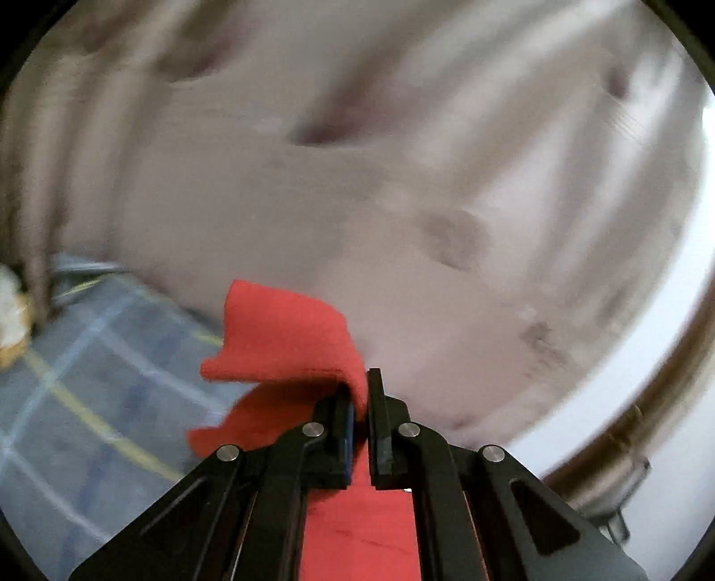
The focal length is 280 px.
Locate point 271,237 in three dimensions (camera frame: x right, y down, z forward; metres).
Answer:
(-0.106, -0.079, 0.321)

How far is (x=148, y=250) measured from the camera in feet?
1.032

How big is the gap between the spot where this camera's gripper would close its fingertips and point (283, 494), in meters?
0.080

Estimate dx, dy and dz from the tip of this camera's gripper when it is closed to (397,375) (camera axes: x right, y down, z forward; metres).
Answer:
(0.067, 0.092, 0.327)

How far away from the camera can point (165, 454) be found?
0.207 meters

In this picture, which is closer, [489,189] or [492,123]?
[492,123]

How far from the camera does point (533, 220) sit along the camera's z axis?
0.309m

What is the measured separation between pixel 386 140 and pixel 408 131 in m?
0.026

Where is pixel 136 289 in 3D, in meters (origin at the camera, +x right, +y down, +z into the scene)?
(-0.335, -0.018, 0.319)

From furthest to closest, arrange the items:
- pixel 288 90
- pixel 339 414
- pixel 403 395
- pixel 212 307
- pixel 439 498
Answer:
pixel 403 395, pixel 212 307, pixel 288 90, pixel 339 414, pixel 439 498

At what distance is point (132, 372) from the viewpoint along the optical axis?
0.793 ft

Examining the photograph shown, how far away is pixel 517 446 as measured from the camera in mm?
595

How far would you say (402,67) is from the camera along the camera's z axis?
207 mm

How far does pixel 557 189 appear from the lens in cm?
28.0

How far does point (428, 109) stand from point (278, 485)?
1.066ft

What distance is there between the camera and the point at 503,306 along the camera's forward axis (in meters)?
0.377

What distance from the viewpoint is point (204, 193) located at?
27.9 centimetres

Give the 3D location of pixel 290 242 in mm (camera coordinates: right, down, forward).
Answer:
(-82, -72, 327)

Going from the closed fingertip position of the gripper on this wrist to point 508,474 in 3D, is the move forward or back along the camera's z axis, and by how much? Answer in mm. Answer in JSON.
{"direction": "back", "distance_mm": 75}

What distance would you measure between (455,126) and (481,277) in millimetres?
209

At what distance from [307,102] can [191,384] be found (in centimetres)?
35.4

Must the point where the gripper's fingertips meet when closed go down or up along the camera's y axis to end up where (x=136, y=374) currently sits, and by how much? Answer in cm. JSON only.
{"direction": "down", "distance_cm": 5.3}

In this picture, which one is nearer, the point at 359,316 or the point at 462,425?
the point at 359,316

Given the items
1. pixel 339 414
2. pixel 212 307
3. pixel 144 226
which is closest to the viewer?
pixel 339 414

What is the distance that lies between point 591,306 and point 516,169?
0.281 metres

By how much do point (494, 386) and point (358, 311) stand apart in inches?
11.53

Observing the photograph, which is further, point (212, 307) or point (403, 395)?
point (403, 395)
